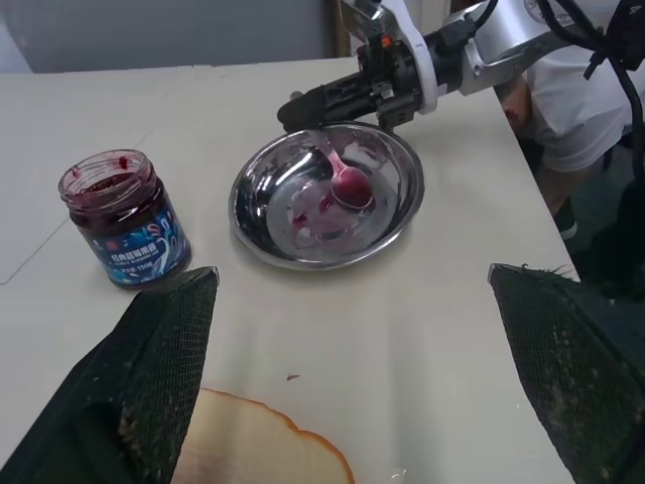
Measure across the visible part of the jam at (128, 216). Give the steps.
Actual span: about 5.4 cm
Edge pixels: (85, 237), (169, 198)
Span in the image = sqrt((169 - 85)^2 + (237 - 198)^2) = 93 px
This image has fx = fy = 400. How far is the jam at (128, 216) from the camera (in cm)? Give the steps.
Depth = focal length * actual span / span in the image = 400 * 5.4 / 93 = 23.2 cm
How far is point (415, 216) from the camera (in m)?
0.295
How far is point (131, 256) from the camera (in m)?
0.245
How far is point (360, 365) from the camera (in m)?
0.212
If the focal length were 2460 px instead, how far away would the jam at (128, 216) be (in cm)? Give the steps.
Depth = focal length * actual span / span in the image = 2460 * 5.4 / 93 = 142.8 cm
